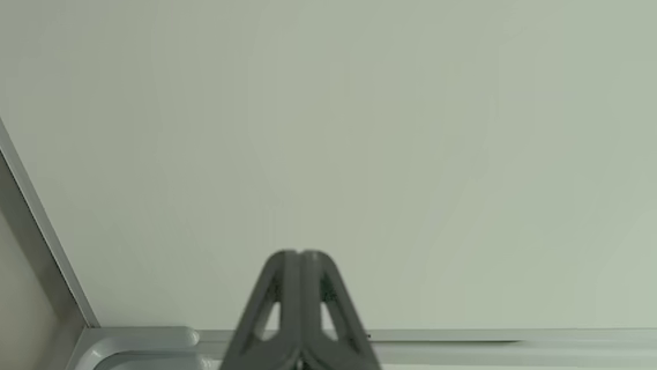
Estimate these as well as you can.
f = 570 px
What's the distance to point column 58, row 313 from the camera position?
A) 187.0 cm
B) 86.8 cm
B) 86.8 cm
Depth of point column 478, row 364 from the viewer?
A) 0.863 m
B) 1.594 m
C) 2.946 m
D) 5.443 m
A) 0.863 m
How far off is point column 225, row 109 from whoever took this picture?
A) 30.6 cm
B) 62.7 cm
B) 62.7 cm
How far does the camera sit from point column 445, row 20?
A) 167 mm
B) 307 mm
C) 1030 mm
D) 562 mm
D) 562 mm
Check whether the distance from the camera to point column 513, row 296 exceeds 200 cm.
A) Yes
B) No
B) No
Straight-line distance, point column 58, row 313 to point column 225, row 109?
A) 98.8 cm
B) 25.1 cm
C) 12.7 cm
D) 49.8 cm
D) 49.8 cm
